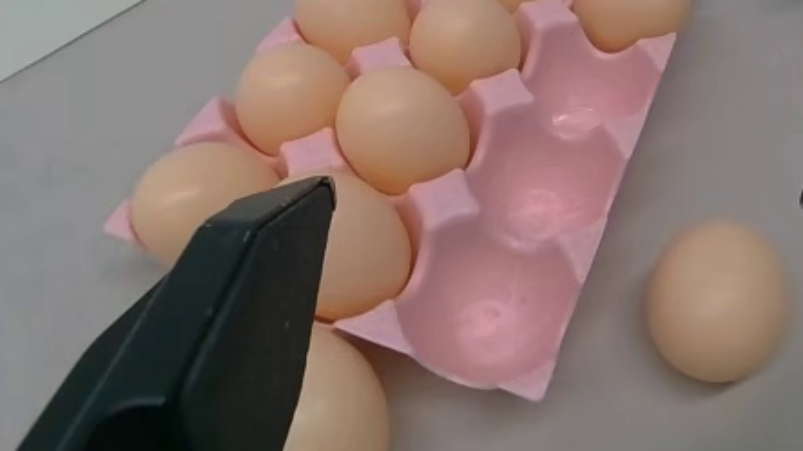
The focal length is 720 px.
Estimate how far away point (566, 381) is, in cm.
20.1
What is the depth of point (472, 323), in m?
0.207
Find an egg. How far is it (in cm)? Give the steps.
Location: (716, 294)
Edge pixels: (693, 377), (744, 226)
Apparent span = sqrt((744 - 693)^2 + (377 - 226)^2) = 159 px
True span ≈ 4.4 cm
Distance = focal length * true span / apparent span = 720 * 4.4 / 159 = 19.9 cm
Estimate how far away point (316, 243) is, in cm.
9.6
